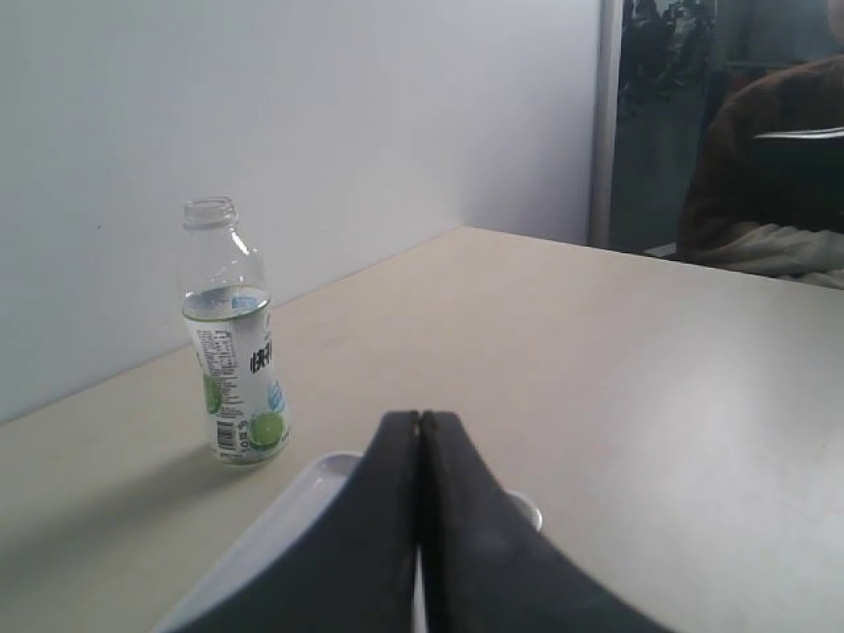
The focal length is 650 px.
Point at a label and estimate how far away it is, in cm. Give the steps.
Position in the image: (244, 398)
Edge pixels: (204, 392), (277, 381)
Span in the image = sqrt((277 - 204)**2 + (392 - 381)**2) = 74 px
Real span ~ 5.9 cm
Distance = focal length * real span / span in the image = 650 * 5.9 / 74 = 51.8 cm
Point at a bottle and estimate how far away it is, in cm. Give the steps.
Position in the image: (220, 271)
Edge pixels: (191, 336), (269, 325)
Span in the image = sqrt((269 - 191)**2 + (336 - 325)**2) = 79 px
Real span ~ 6.0 cm
Distance = focal length * real span / span in the image = 650 * 6.0 / 79 = 49.4 cm
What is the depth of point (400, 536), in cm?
7.7
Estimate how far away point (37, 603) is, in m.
0.429
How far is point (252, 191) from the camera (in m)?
0.811
